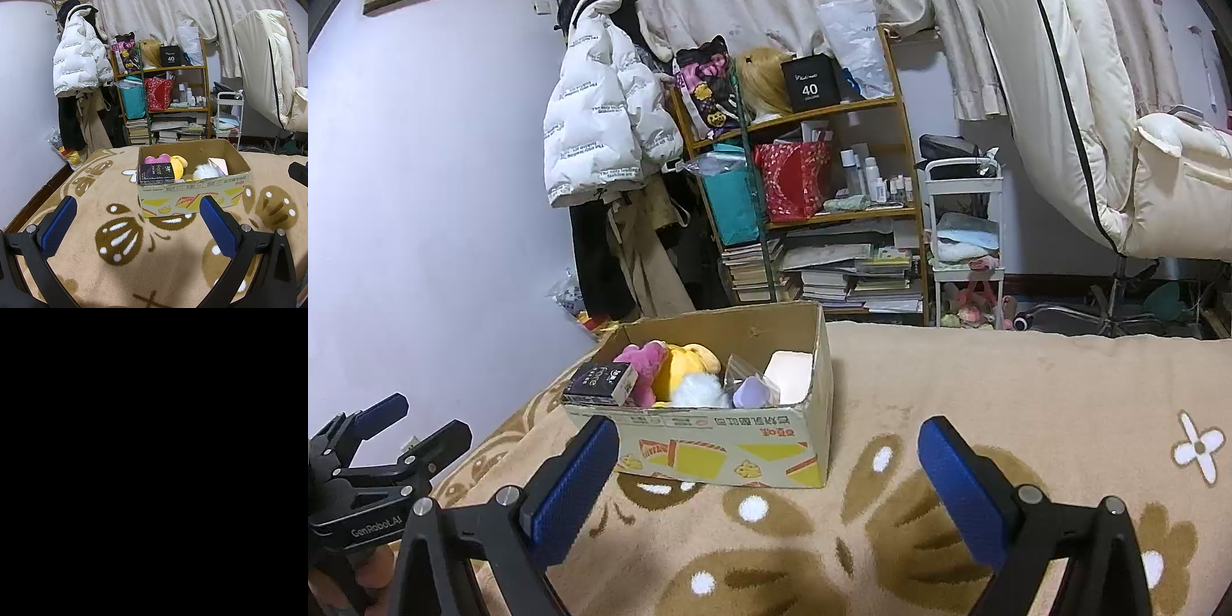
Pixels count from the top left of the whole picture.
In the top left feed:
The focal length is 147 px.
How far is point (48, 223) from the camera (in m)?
0.066
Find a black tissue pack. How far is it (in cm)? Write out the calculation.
Location: (156, 174)
Edges: (137, 174), (173, 172)
Size in pixels = √((173 - 137)² + (174 - 172)²) = 36 px
Real size ≈ 6.8 cm
Distance = focal length × real size / size in pixels = 147 × 6.8 / 36 = 27.8 cm
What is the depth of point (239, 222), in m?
0.248
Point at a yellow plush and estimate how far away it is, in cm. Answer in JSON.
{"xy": [180, 166], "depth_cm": 36.0}
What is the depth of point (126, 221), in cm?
31.4
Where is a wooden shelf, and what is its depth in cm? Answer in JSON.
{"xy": [180, 110], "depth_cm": 103.4}
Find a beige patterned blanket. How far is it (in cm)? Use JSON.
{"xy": [126, 265], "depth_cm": 22.5}
